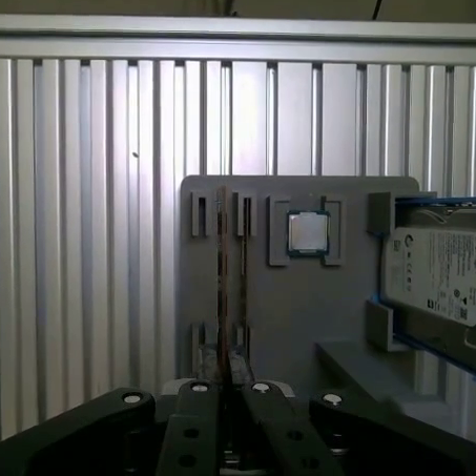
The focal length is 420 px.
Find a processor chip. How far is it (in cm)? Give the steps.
Position in the image: (306, 231)
Endpoints: (308, 212), (308, 254)
Size in the image = 254 − 212 = 42 px
Real size ≈ 3.5 cm
Depth = focal length × real size / size in the image = 420 × 3.5 / 42 = 35.0 cm
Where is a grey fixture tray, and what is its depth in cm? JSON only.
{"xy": [274, 308], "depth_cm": 35.3}
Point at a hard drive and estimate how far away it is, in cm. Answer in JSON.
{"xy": [442, 271], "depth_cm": 27.2}
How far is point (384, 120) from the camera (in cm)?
35.9
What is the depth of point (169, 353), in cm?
36.0
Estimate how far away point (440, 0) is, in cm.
108.7
